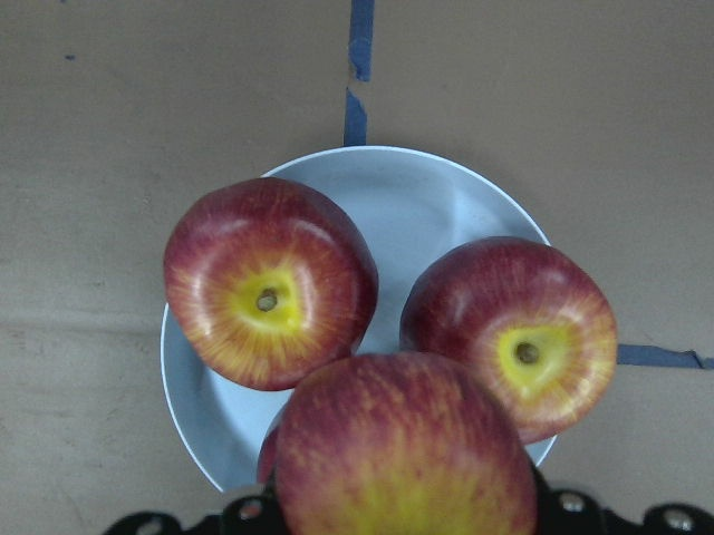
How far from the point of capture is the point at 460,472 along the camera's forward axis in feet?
0.358

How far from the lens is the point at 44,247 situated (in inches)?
9.44

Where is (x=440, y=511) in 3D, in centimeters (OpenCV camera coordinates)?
(1.7, 5.0, 10.6)

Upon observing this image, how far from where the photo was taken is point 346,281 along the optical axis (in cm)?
17.2

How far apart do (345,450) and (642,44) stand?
0.224 m

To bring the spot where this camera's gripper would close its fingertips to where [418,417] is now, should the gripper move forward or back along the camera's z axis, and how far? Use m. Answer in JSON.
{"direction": "back", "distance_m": 0.047}

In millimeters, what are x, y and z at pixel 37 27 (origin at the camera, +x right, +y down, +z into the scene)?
(-142, -106, 227)

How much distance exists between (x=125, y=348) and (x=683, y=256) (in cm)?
26.7

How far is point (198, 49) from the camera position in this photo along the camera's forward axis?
0.229 metres

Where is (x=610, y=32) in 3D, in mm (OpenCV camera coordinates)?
(112, -104, 229)

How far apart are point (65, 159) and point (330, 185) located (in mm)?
123

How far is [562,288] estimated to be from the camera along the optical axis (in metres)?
0.175

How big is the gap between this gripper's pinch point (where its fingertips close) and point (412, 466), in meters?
0.054

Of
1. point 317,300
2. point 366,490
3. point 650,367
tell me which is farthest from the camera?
point 650,367

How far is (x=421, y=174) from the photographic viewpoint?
0.713ft

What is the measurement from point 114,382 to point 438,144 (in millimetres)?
190

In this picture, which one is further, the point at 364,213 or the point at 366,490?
the point at 364,213

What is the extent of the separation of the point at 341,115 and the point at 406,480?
0.169 meters

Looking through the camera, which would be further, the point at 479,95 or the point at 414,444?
the point at 479,95

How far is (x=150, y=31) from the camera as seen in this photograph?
0.228 meters

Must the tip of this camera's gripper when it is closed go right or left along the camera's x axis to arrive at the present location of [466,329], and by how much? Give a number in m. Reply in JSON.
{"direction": "right", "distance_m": 0.025}

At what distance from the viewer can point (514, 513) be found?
108 mm

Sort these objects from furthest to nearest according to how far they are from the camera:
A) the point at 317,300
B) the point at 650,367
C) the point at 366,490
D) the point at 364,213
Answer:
the point at 650,367, the point at 364,213, the point at 317,300, the point at 366,490

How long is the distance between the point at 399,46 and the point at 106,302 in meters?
0.179

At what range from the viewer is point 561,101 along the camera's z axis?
0.233 metres

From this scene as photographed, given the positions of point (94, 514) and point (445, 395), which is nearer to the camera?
point (445, 395)

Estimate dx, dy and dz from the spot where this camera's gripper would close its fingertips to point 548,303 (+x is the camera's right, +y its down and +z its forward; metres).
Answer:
(0.051, -0.046, 0.014)
